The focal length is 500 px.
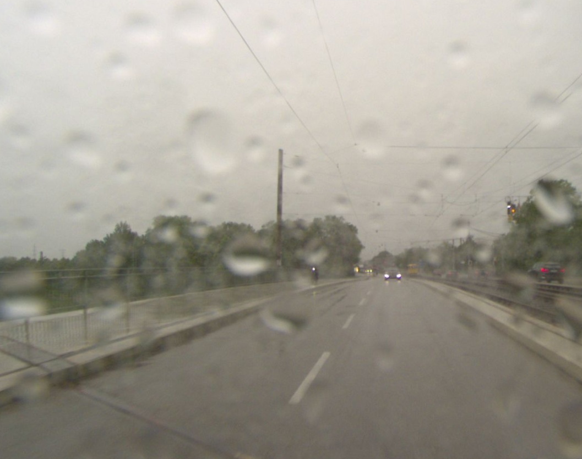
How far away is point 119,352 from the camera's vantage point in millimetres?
9200

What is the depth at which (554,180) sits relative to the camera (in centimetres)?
6827

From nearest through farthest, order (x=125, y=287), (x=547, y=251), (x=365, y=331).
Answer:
(x=365, y=331) < (x=125, y=287) < (x=547, y=251)

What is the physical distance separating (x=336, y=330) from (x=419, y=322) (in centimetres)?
208

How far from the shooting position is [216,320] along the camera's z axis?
1329 centimetres

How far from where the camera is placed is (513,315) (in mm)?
10980

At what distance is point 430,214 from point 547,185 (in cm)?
3619

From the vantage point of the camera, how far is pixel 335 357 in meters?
8.39

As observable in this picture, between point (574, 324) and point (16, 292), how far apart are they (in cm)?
1317

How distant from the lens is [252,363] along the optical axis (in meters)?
8.40

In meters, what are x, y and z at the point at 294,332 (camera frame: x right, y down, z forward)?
(0.20, 2.40, 11.79)

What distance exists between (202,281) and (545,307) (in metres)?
16.2

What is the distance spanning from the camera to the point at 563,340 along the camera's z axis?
745 centimetres

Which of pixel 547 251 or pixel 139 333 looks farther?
pixel 547 251

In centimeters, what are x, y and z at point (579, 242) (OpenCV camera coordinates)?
(3942, 151, 6184)

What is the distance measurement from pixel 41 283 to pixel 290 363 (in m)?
8.72

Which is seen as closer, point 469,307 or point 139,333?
point 139,333

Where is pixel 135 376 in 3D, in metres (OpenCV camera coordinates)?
(-2.23, 2.23, 8.07)

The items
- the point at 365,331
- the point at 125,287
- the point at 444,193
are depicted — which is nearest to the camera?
the point at 365,331

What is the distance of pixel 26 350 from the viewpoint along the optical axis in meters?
9.73

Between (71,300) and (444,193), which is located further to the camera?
(444,193)

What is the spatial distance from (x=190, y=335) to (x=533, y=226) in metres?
67.5

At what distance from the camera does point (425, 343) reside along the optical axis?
900cm
